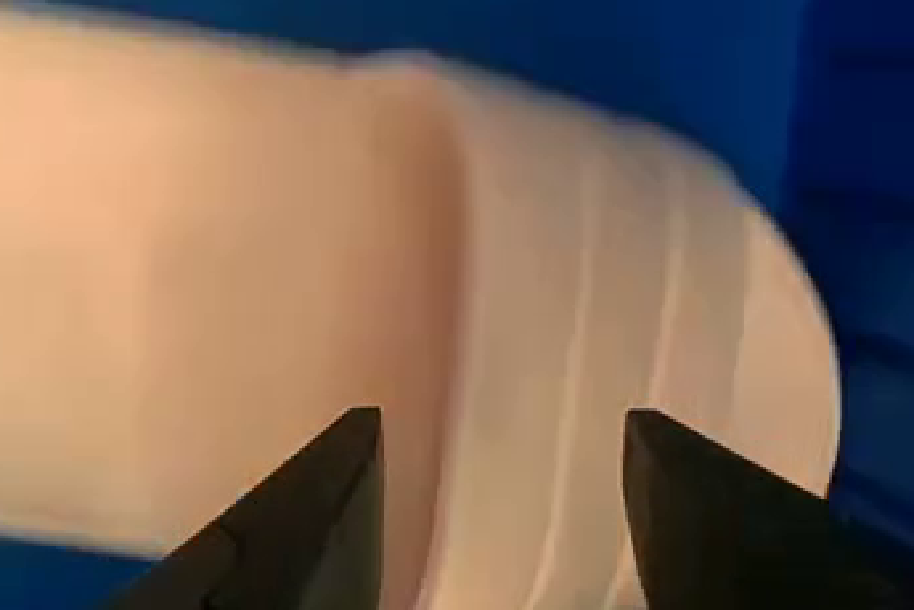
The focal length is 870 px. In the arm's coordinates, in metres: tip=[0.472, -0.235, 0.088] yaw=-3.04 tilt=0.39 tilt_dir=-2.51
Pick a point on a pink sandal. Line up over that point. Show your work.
Pink sandal: at (502, 356)
Spot straight below the gripper: (472, 402)
Offset right in the image ≈ 0.005 m
Offset up in the image ≈ 0.006 m
Image right, in the arm's axes = (cos(yaw), sin(yaw)) = (cos(-3.04), sin(-3.04)) = (-0.995, -0.101)
Image up, in the arm's axes = (-sin(yaw), cos(yaw)) = (0.101, -0.995)
Move = offset right × image right + offset up × image up = 0.005 × (-0.995, -0.101) + 0.006 × (0.101, -0.995) = (-0.004, -0.006) m
Target = tip + move = (0.472, -0.235) + (-0.004, -0.006) = (0.468, -0.241) m
Distance to move = √((-0.004)² + (-0.006)²) = 0.007 m
Lined up to begin with (within 0.02 m)? 0.007 < 0.02, so yes
